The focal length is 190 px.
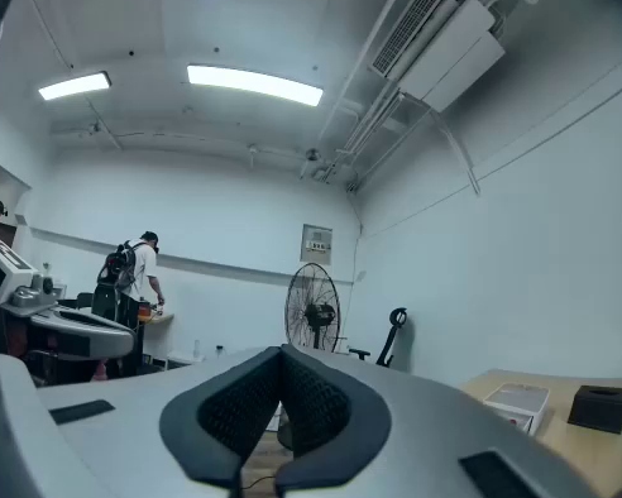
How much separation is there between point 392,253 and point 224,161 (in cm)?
256.2

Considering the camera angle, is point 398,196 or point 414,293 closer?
point 414,293

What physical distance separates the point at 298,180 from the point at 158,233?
208.8cm

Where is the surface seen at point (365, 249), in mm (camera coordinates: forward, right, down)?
(2664, 771, 8)

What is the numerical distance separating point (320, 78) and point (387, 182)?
1468 mm

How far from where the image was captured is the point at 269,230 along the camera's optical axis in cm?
244.7

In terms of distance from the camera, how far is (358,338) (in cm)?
241.5

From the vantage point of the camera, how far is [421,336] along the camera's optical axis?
5.116ft

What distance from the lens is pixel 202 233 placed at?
2154 millimetres

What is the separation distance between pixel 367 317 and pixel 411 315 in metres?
0.710

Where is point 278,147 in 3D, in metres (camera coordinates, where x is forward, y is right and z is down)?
(2.326, -0.401, -1.347)

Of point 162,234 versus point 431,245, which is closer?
point 431,245

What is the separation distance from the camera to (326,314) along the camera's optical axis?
1345mm

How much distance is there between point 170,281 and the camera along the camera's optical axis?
193.9 cm

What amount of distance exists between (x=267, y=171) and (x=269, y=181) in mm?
177

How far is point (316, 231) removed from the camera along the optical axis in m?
2.664

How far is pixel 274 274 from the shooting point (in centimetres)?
239.6

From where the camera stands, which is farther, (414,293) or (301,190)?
(301,190)

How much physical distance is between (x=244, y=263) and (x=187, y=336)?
3.795ft

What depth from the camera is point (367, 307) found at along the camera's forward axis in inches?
94.61

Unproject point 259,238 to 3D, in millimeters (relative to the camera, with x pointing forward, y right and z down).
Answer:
(2384, -653, -139)
